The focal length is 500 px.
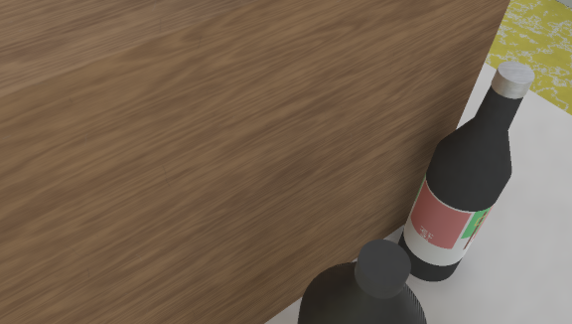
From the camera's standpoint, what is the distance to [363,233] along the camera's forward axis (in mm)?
605

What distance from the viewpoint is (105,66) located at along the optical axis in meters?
0.224

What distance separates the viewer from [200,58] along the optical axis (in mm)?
258

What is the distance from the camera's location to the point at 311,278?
1.935 feet

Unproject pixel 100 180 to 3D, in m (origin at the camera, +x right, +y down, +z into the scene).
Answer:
(-0.102, 0.010, 0.269)

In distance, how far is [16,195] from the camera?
0.239 m

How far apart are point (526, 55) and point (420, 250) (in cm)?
169.1

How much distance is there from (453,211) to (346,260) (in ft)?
0.526

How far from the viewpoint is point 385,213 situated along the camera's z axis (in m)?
0.609

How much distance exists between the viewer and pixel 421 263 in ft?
2.007

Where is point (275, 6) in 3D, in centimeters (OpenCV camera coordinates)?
(-0.6, -8.5, 26.9)

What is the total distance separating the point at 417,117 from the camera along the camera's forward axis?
48.7 centimetres
